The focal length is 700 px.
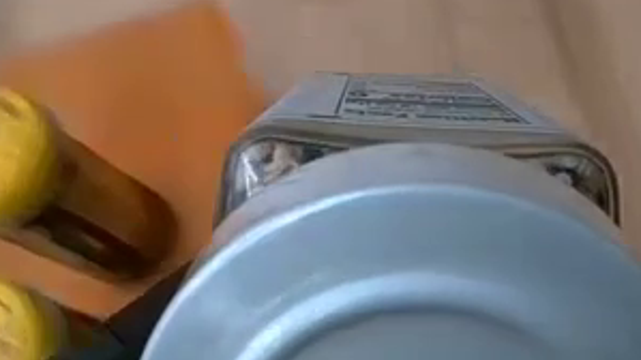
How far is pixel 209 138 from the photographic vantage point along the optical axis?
1.141 feet

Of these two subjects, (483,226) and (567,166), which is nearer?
(483,226)

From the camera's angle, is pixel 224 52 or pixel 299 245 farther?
pixel 224 52

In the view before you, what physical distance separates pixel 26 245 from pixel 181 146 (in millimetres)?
108

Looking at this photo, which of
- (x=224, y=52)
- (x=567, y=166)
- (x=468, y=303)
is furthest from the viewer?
(x=224, y=52)

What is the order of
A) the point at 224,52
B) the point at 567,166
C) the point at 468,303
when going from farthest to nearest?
the point at 224,52
the point at 567,166
the point at 468,303

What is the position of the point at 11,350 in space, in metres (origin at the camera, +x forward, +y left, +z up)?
(0.208, 0.092, -0.051)

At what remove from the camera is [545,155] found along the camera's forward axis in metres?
0.074

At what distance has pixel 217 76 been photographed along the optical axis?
361 millimetres

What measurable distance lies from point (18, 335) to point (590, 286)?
0.198 meters

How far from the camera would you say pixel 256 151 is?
0.073 m

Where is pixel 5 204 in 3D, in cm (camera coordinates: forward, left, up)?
(23.2, 10.5, -0.8)

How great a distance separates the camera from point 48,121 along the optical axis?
24.1 cm

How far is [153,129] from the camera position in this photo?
357 millimetres

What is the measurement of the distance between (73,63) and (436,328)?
343mm

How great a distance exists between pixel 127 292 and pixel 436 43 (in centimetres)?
18.9

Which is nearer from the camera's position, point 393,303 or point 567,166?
point 393,303

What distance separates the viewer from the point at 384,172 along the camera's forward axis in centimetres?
5.3

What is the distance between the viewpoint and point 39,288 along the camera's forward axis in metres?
0.341

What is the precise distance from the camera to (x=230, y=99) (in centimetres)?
35.3

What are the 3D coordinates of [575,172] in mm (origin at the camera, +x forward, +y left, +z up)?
(73, -27, 1)

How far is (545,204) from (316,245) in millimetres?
17

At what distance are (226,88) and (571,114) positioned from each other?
0.552ft
